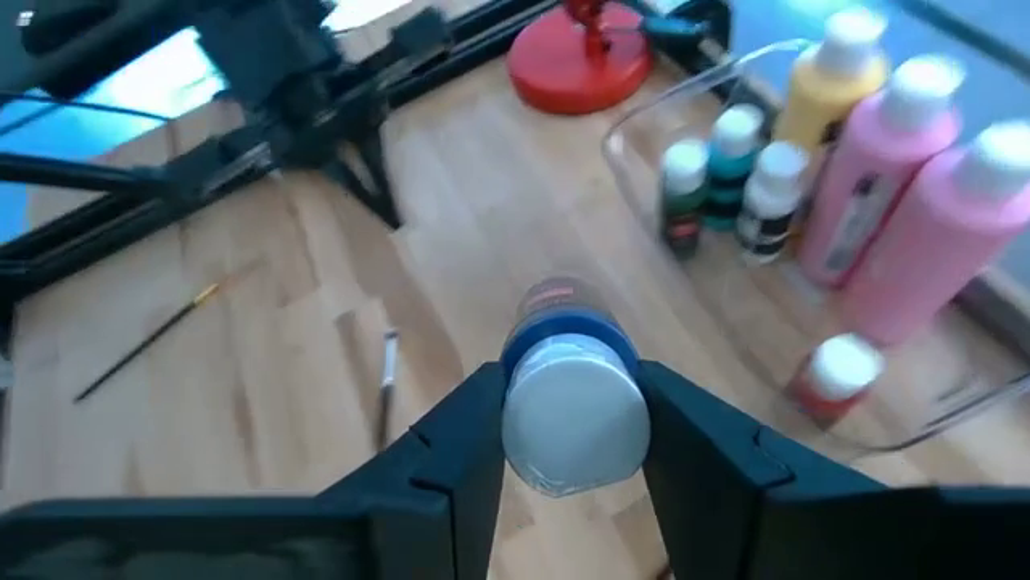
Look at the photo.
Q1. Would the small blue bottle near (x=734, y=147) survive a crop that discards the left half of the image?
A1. yes

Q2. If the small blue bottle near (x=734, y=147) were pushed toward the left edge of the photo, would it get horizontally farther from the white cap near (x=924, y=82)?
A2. yes

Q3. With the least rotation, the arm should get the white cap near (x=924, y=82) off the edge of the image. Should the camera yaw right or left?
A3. left

